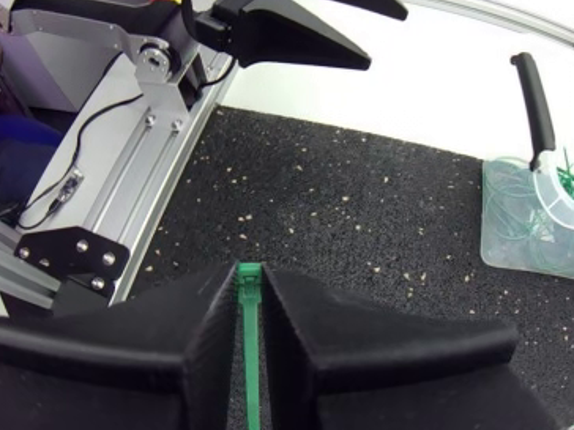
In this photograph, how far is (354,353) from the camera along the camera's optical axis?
0.134 ft

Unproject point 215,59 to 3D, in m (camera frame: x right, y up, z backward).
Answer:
(-0.099, 0.218, -0.461)

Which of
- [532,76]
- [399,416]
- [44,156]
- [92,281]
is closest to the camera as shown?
[399,416]

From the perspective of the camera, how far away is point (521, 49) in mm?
507

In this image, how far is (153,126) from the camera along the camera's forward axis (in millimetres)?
416

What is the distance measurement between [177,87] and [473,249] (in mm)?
376

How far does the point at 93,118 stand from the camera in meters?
0.476

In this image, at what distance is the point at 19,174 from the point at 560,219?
0.902m

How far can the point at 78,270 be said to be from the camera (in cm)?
33.1

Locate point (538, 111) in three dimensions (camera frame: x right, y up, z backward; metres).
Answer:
(0.187, 0.069, -0.208)

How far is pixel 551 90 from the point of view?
18.23 inches

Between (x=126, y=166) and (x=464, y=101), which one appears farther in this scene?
(x=464, y=101)

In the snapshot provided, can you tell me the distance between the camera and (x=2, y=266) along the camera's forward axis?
0.672 feet

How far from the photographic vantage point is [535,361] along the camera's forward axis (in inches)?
11.59

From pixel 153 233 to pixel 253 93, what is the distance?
0.235m

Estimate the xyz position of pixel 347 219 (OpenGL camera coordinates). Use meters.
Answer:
(0.065, -0.006, -0.378)

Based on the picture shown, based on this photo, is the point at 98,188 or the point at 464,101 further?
the point at 464,101

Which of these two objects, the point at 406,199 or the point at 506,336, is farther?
the point at 406,199

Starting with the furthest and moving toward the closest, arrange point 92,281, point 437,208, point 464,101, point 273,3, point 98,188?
1. point 464,101
2. point 98,188
3. point 437,208
4. point 92,281
5. point 273,3

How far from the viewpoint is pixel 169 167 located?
390mm

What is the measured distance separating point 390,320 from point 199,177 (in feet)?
1.250

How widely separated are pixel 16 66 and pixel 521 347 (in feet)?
5.867

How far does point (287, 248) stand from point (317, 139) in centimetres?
14.1
